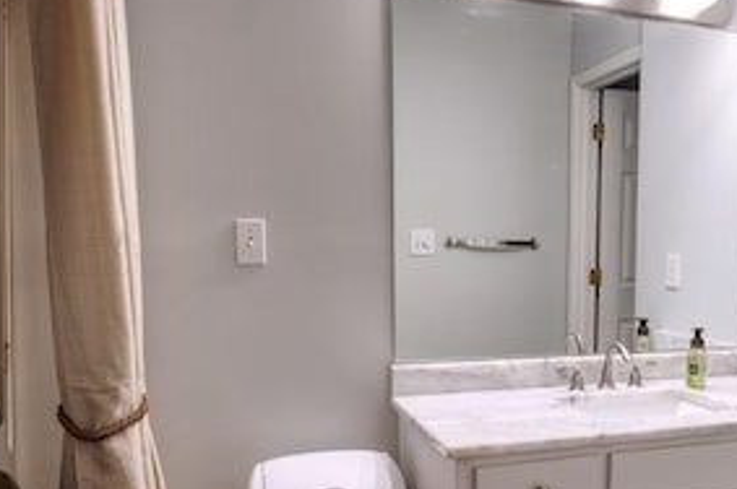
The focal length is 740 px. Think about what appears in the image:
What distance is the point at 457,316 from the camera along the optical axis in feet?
6.98

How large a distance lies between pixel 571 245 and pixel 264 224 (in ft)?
2.96

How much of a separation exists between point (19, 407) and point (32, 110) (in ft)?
2.23

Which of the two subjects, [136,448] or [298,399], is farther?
[298,399]

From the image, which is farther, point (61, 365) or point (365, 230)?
point (365, 230)

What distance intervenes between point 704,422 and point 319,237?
1106 mm

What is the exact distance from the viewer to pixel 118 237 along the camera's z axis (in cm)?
150

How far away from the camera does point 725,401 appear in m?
1.93

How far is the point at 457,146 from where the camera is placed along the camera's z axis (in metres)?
2.14

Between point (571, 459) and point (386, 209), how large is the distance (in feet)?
2.85

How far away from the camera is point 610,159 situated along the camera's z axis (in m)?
2.25

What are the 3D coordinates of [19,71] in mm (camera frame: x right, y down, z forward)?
(-745, -362, 1883)

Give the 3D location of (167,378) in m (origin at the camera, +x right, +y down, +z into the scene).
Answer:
(-0.50, 0.35, 1.99)

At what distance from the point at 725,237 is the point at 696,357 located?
1.52 feet

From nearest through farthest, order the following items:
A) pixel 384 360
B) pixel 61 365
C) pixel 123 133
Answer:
pixel 61 365
pixel 123 133
pixel 384 360

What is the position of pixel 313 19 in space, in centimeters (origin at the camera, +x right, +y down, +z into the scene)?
(-12, -56, 207)

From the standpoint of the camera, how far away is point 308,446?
204 centimetres

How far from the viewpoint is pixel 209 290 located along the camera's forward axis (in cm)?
200

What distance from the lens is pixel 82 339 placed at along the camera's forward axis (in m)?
1.49

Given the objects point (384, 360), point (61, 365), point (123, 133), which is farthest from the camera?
point (384, 360)

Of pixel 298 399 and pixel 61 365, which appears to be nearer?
pixel 61 365

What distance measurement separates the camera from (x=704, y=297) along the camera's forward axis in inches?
91.2

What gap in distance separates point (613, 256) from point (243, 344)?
114 centimetres
